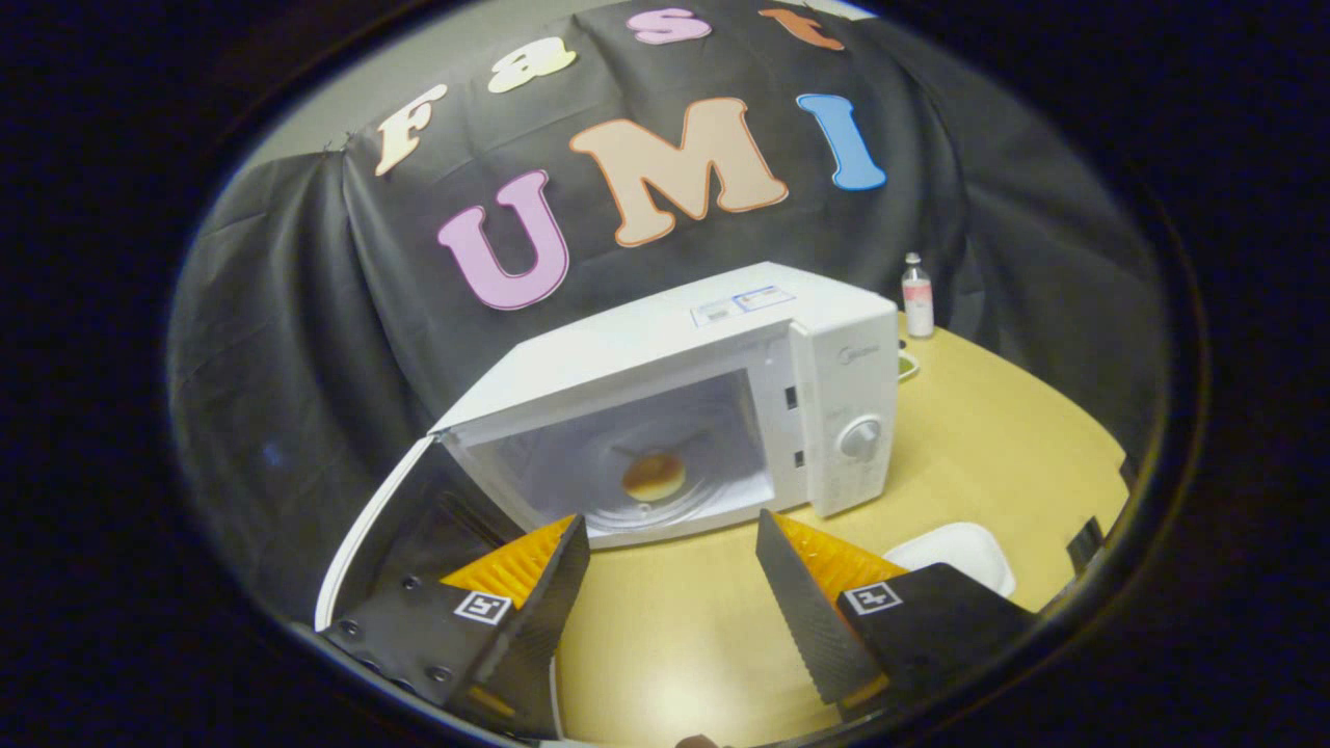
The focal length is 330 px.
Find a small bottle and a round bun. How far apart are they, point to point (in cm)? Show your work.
Small bottle: pixel (916, 287), depth ≈ 46.4 cm
Round bun: pixel (653, 476), depth ≈ 39.5 cm
Gap across the image ≈ 59.0 cm
Depth gap = 46.4 − 39.5 = 6.9 cm
Straight-line distance = √(gap across the image² + depth gap²) = √(59.0² + 6.9²) = 59.4 cm
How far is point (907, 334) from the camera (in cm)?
55.5
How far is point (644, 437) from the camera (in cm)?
47.4
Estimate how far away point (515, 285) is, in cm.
58.8
